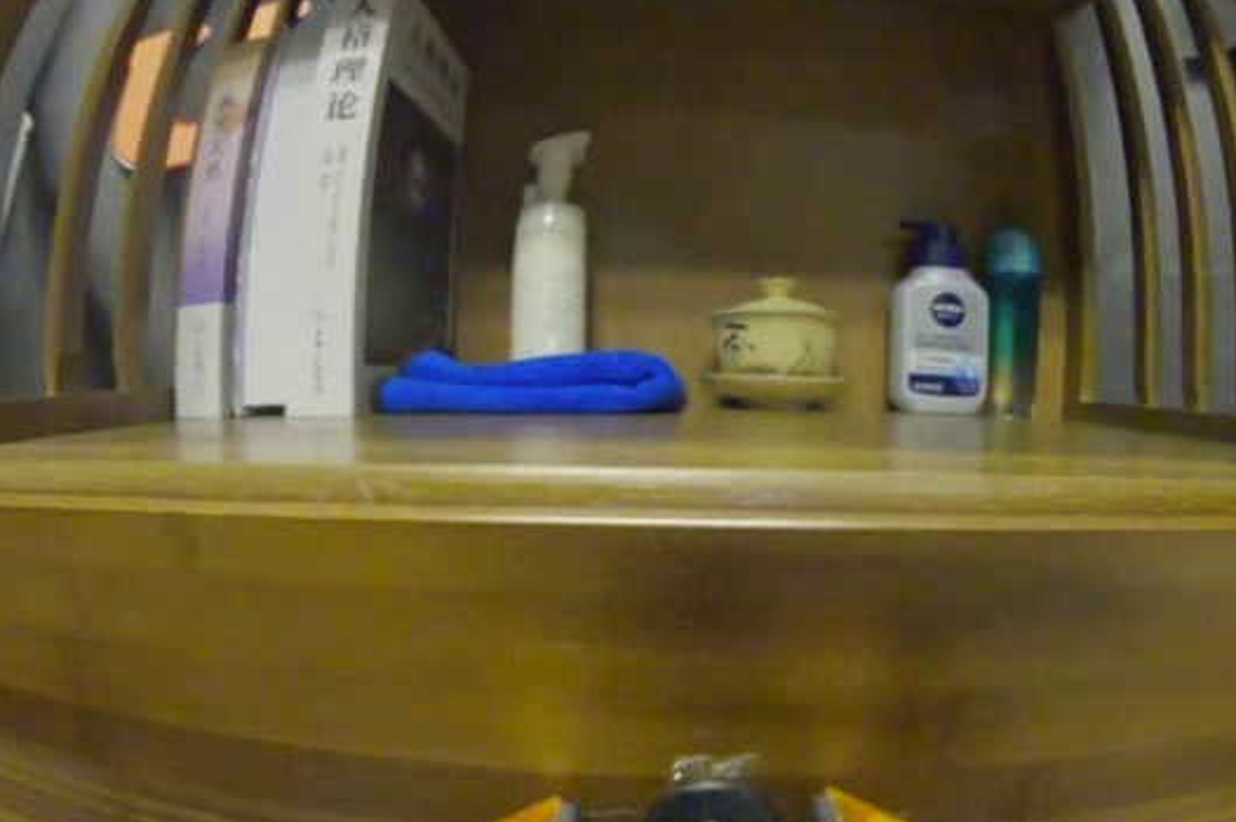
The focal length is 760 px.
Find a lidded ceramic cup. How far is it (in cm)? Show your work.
Location: (776, 344)
Edge pixels: (712, 341), (836, 345)
Size in the image = √((836 − 712)² + (345 − 341)²) = 124 px
Physical size ≈ 6.9 cm
Depth = focal length × physical size / size in the image = 760 × 6.9 / 124 = 42.3 cm
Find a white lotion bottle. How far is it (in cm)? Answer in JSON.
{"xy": [936, 329], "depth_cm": 43.9}
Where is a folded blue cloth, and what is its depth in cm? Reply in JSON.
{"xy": [532, 386], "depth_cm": 33.3}
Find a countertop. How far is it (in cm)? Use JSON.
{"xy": [675, 463], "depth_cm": 15.8}
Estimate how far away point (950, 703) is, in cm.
14.2
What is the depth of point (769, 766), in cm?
14.5
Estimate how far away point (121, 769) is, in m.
0.138
